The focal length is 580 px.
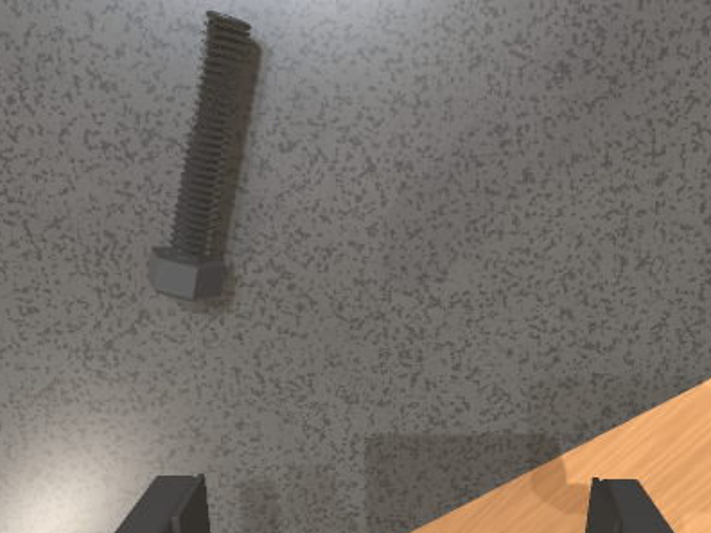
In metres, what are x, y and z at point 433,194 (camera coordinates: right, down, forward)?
(0.024, -0.021, 0.178)

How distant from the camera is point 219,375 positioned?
7.65 inches

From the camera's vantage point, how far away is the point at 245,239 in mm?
185

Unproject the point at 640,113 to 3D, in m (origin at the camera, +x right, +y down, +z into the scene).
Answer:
(0.084, -0.045, 0.170)

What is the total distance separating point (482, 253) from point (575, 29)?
68 mm

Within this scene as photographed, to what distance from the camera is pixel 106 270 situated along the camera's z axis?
7.46 inches

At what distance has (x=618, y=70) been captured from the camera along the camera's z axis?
0.168 meters

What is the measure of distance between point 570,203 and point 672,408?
0.271 ft

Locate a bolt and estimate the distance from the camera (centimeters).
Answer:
(203, 171), 16.8 centimeters

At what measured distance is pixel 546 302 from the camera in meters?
0.183

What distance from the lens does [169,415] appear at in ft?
0.650

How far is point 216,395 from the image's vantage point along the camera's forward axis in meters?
0.196

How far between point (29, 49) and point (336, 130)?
8.5 cm

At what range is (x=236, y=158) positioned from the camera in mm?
180
